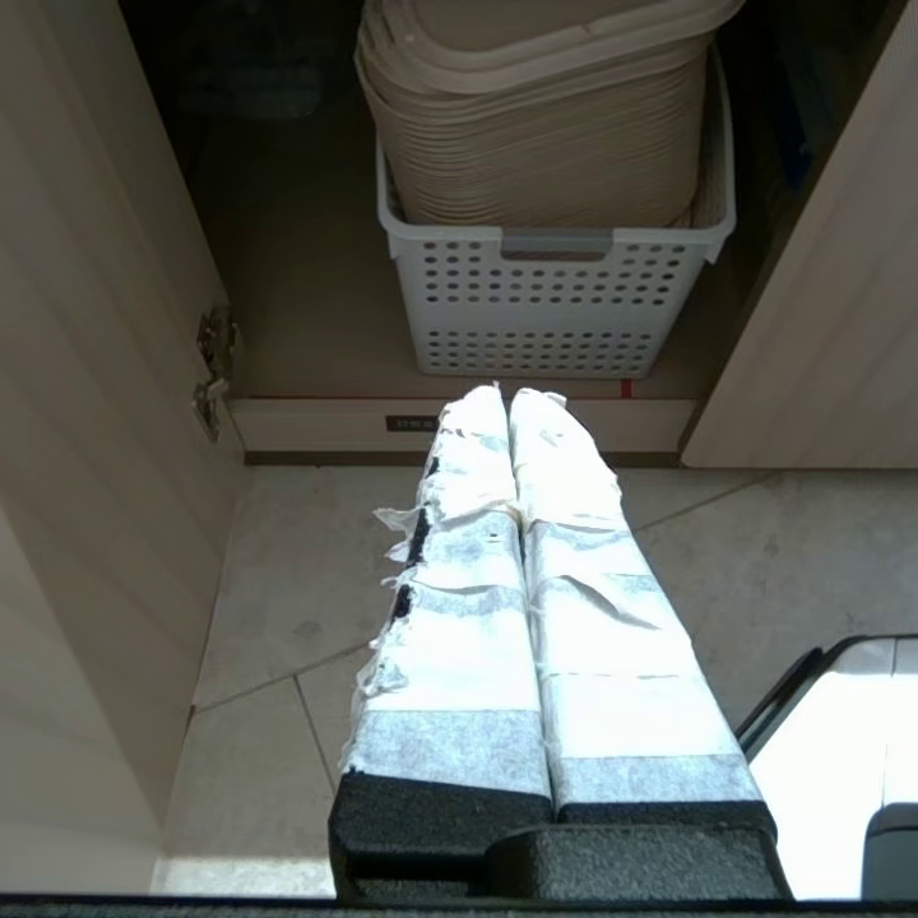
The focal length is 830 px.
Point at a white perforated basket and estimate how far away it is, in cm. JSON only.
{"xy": [557, 301], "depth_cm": 65.1}
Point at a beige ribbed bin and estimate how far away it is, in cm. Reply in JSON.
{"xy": [538, 115], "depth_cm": 53.1}
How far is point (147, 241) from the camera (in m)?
0.509
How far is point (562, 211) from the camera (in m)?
0.610
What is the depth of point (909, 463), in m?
0.735
